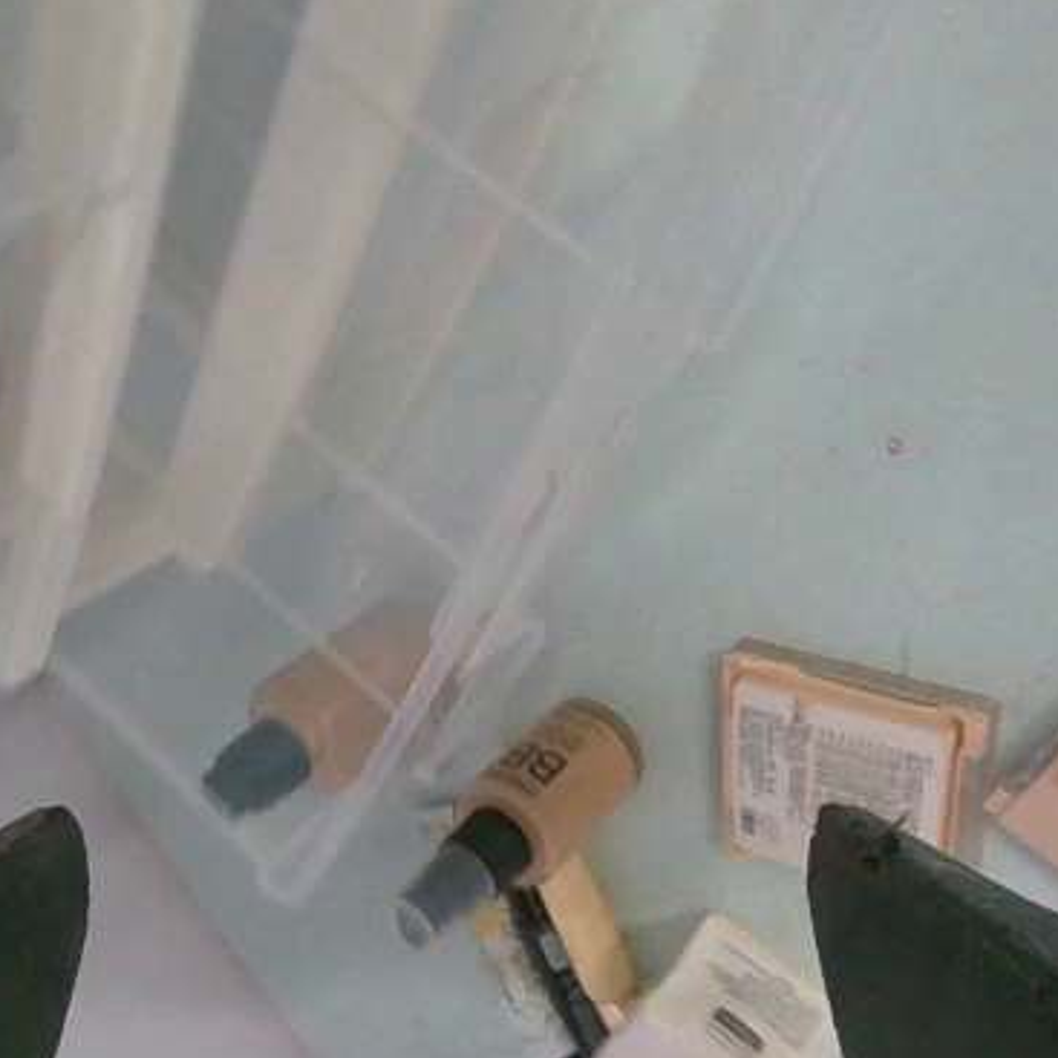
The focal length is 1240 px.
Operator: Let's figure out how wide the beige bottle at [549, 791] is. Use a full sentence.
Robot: The breadth of the beige bottle at [549, 791] is about 3.4 cm.
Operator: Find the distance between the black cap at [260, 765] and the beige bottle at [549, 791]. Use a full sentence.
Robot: Measured point to point, the black cap at [260, 765] and the beige bottle at [549, 791] are 8.6 cm apart.
